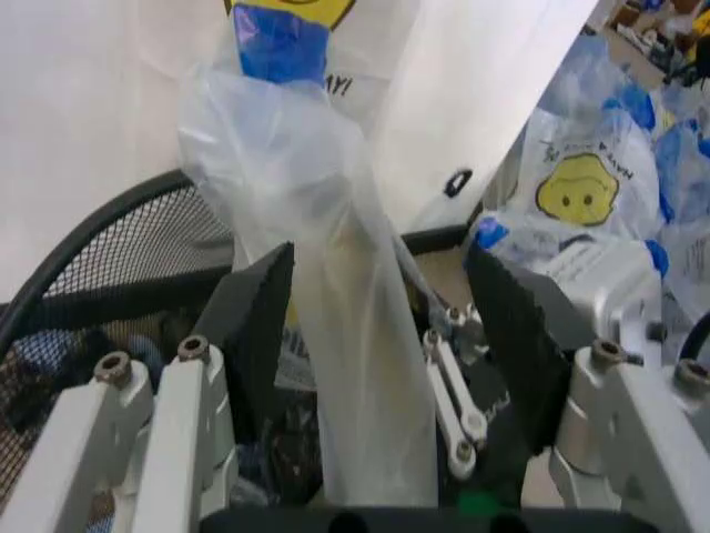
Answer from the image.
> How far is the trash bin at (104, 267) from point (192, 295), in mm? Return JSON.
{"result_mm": 116}
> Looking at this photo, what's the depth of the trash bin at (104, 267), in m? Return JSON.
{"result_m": 0.427}
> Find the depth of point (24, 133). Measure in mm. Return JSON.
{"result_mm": 302}
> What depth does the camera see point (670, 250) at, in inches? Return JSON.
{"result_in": 27.2}
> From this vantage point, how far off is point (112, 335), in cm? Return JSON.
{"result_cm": 47.0}
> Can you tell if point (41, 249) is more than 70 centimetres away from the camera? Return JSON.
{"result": false}
